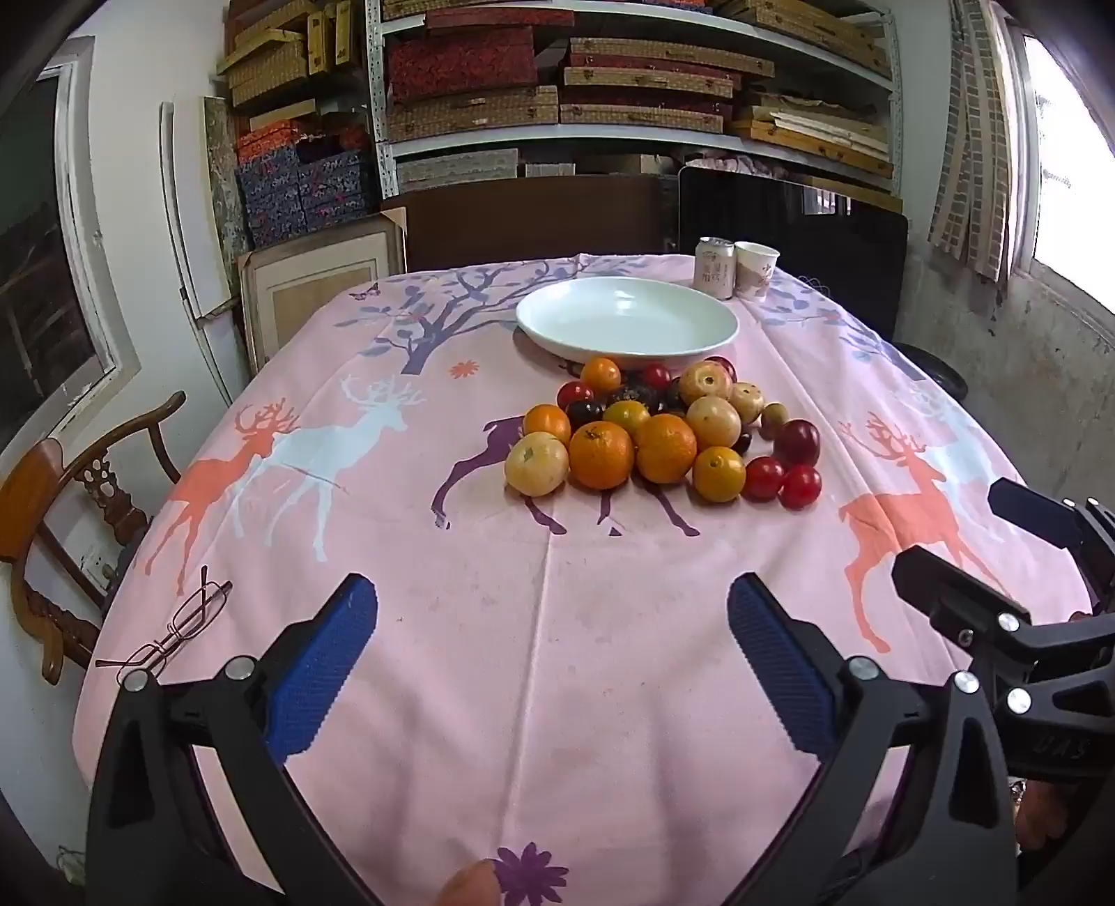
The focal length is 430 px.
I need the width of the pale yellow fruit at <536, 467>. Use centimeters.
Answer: Approximately 4.3 cm
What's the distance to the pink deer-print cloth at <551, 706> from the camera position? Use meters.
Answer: Approximately 0.178 m
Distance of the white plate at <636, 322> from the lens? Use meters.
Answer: Approximately 0.503 m
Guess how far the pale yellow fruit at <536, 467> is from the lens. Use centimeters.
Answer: Approximately 27.7 cm
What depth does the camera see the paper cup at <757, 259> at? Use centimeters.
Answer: Approximately 53.8 cm
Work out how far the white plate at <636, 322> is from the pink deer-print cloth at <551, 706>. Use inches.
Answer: Approximately 17.5 in
